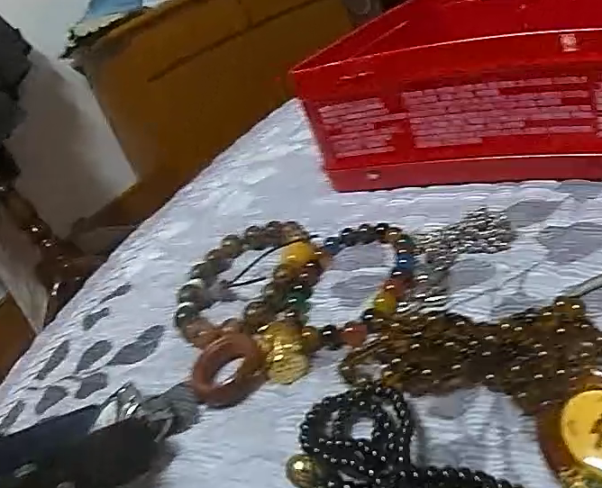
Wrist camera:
between the point at (x=598, y=64) and the point at (x=184, y=244) which is further from camera
Answer: point at (x=184, y=244)
How far is it from the point at (x=184, y=244) over to the point at (x=578, y=476)? Measure in inches. No need to be exact. Leave out the unit.
Answer: 10
Give the 3D distance separating the point at (x=196, y=194) and the point at (x=197, y=304). Measure in inches. No need to be exact. Leave out the unit.
Answer: 6
Estimate the camera's range to the point at (x=196, y=194). Measure in inches. No need to be exact. Leave out the unit.
Answer: 15
Determine whether the point at (x=578, y=476) or the point at (x=401, y=213) is closer to the camera.
Answer: point at (x=578, y=476)
What's the length of the vector from the point at (x=598, y=64) to the point at (x=397, y=48)? Measure in inches. No need to be exact. Leave out the unit.
Answer: 8
Figure out whether the point at (x=397, y=48) or the point at (x=197, y=304) is nearer the camera.
Answer: point at (x=197, y=304)
